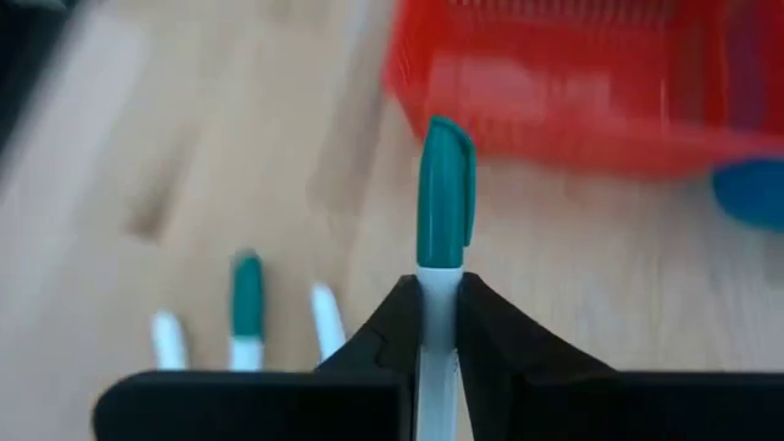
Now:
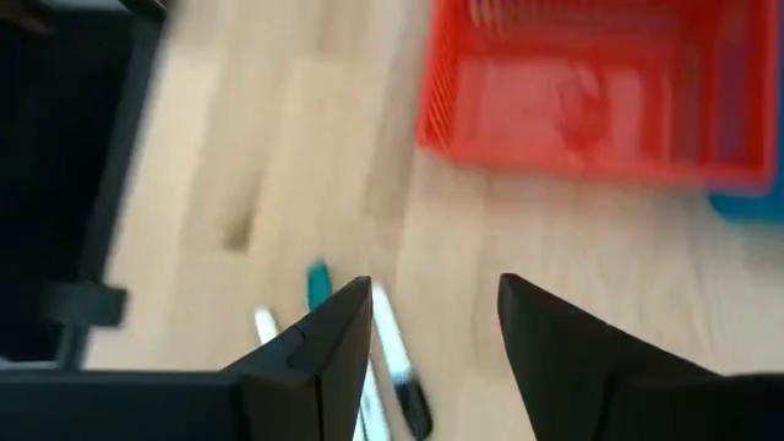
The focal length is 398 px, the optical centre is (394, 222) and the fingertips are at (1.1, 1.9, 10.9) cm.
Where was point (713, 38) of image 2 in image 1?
[715, 18]
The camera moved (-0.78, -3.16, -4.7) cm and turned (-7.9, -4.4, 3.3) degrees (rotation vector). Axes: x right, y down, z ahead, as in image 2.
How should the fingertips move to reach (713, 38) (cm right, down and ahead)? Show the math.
Match in image 1: (715, 18)
Lens distortion: small
Corrected for the turn = (715, 18) rotated by (7.9, 4.4, -3.3) degrees = (787, -99)
Shift in y = -99 - 38 = -137 px
Pixels from centre = -99 - 222 = -321 px
Depth = (focal length * move down - pixels from centre * move ahead) / shift = (398 * (-3.16) - (-321) * (-4.7)) / (-137) = (-1257.68 - 1508.7) / (-137) = -2766.38 / (-137) = 20.2 cm
Right of the camera: about 16.5 cm
Down from the camera: about -9.5 cm
From the fingertips = (right, down, depth) - fingertips = (16.5, -9.5, 20.2) - (1.1, 1.9, 10.9) = (15.4, -11.4, 9.3) cm
Between the fingers? no
